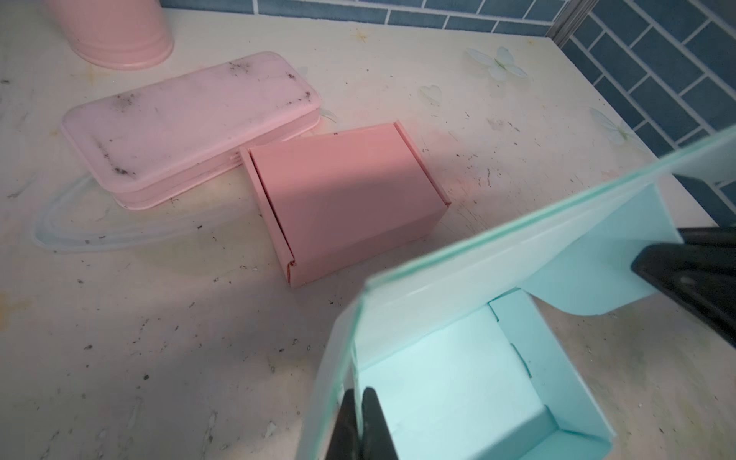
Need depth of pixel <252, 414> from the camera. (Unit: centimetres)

17.3 cm

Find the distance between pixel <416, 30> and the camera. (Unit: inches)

17.4 in

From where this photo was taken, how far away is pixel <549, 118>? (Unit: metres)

0.421 m

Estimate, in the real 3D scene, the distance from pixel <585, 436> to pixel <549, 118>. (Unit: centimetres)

42.7 cm

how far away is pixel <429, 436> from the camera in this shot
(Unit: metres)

0.188 m

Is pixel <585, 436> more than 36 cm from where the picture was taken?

Nope

